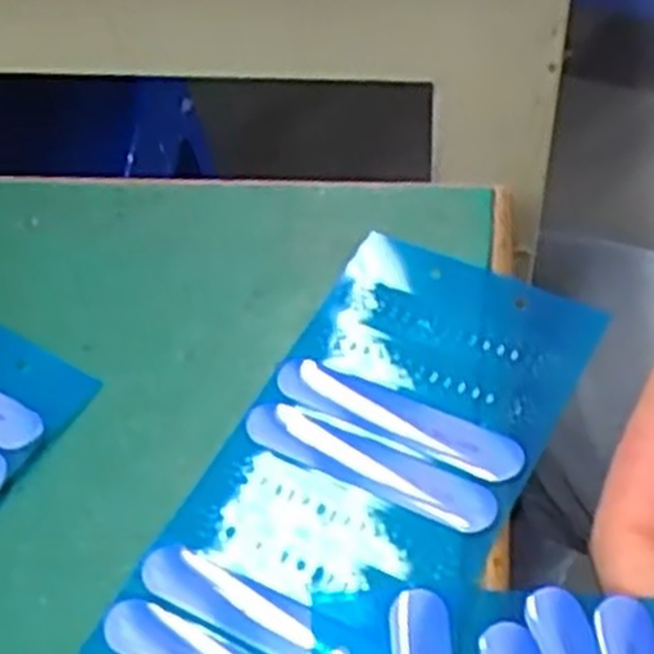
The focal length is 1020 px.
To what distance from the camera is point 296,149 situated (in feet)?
1.21

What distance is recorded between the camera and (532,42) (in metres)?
0.32

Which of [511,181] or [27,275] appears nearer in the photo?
[27,275]

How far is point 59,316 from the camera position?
0.729 feet

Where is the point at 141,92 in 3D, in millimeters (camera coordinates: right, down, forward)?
(-64, -80, 362)

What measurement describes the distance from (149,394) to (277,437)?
0.096 ft

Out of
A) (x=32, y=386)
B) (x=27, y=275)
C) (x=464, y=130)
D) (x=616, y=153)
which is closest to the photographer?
(x=32, y=386)

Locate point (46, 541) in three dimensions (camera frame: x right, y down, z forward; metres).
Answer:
(-0.052, 0.040, 0.187)

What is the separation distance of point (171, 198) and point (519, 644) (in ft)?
0.43

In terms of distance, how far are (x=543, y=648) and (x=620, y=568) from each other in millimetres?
26

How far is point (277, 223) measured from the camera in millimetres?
232

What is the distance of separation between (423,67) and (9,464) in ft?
0.66

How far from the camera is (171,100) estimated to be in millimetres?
362

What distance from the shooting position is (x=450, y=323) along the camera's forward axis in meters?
0.21

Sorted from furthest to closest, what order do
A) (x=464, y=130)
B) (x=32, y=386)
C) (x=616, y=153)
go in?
(x=616, y=153), (x=464, y=130), (x=32, y=386)

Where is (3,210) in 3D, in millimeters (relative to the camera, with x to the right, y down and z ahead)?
(-76, -27, 243)

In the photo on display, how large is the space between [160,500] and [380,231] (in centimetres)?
7.7

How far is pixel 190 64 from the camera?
34.9 centimetres

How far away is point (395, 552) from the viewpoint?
179 millimetres

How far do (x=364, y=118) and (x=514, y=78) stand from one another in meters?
0.05

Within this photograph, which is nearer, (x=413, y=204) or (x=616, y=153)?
(x=413, y=204)

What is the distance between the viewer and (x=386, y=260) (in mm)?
220
